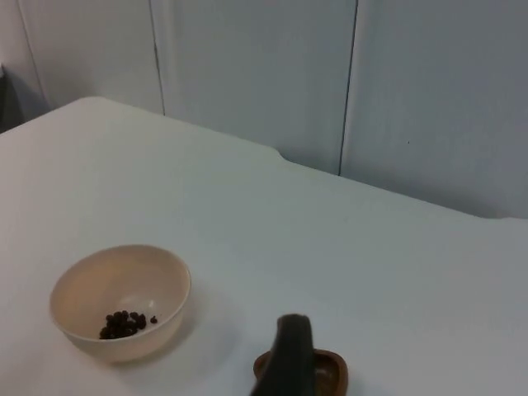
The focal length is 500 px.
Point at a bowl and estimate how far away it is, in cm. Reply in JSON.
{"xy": [121, 301], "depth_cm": 59.9}
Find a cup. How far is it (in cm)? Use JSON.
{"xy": [326, 372], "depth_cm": 51.1}
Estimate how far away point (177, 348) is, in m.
0.553
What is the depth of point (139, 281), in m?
0.604
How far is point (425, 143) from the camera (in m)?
0.775
